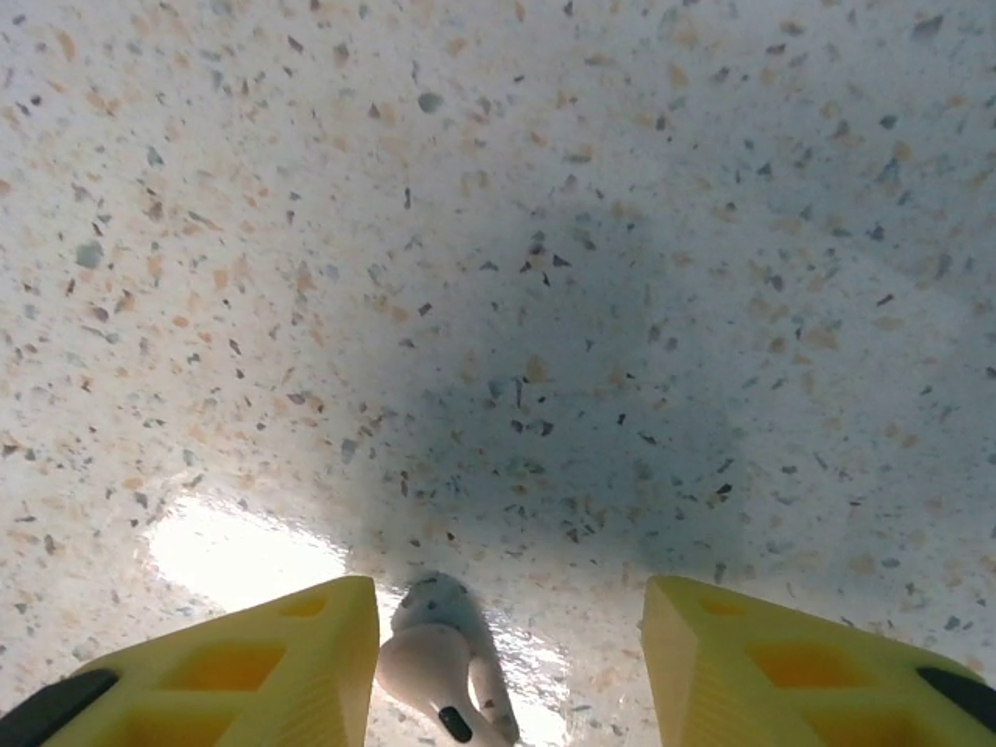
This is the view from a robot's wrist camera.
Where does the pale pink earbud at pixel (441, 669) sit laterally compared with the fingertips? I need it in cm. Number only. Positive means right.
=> -1.1
